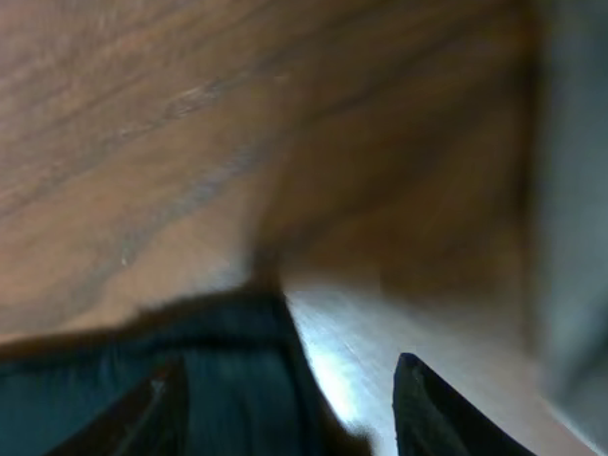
[request] The surface at column 365, row 48 — depth in cm?
[reply] The surface at column 365, row 48 sits about 10.5 centimeters away.
[request] Say the depth of the surface at column 156, row 421. Measure in cm.
[reply] Its depth is about 7.2 centimeters.
[request] depth of the surface at column 553, row 329
Measure in cm.
[reply] Close to 10.3 centimeters.
[request] what is distance of the surface at column 363, row 15 to the camera
Measure in cm.
[reply] About 10.3 centimeters.
[request] I'd like the distance from the camera to the surface at column 565, row 89. Measure in cm.
[reply] That's 9.4 centimeters.
[request] How far apart are the surface at column 298, row 221 and the surface at column 365, row 48 in real space, point to point in cm?
[reply] That's roughly 4.6 centimeters.
[request] The surface at column 603, row 140 — depth in cm?
[reply] Around 9.1 centimeters.
